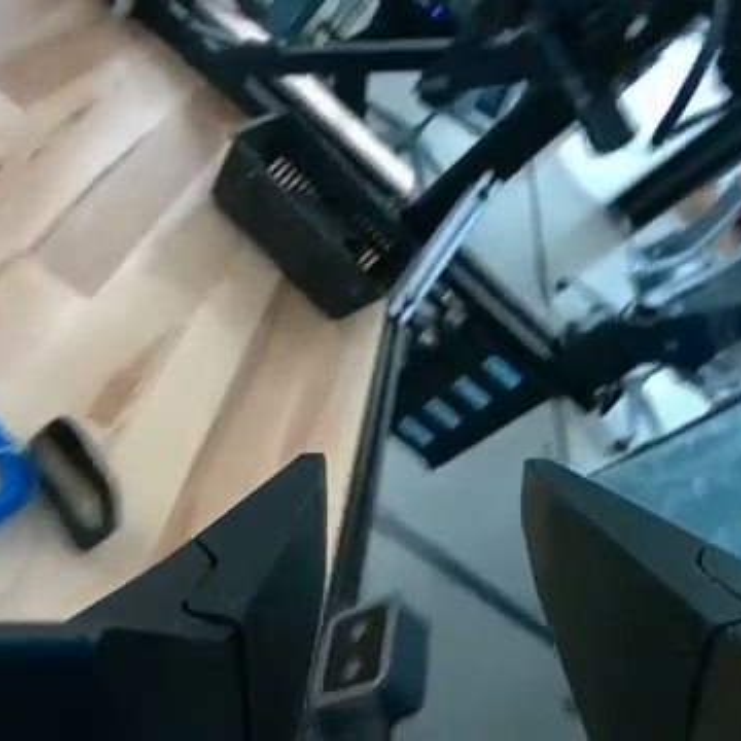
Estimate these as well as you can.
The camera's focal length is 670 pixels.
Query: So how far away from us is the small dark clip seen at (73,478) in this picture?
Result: About 27.9 centimetres from the camera.
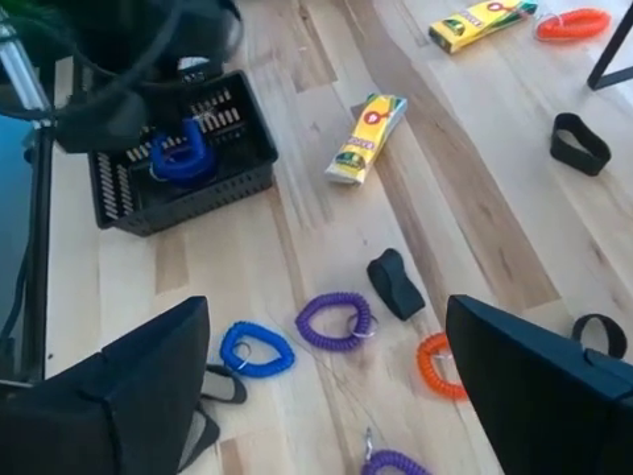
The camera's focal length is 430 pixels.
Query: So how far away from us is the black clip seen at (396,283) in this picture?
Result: About 30.5 centimetres from the camera.
